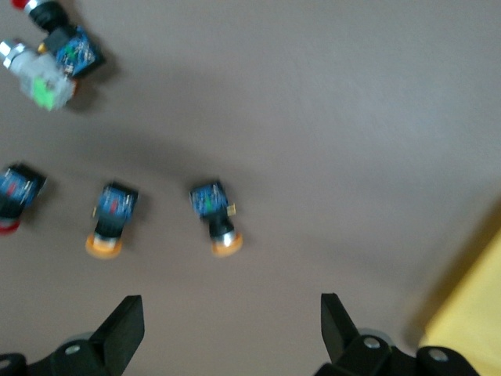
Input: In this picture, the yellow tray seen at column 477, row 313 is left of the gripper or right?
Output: Right
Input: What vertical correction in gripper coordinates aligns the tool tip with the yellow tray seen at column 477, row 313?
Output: Down by 132 mm
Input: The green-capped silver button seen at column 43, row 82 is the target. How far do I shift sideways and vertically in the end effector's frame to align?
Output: Left by 181 mm, up by 144 mm
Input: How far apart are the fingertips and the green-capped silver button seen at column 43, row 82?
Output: ~266 mm
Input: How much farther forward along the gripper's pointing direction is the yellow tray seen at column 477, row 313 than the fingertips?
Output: ~218 mm
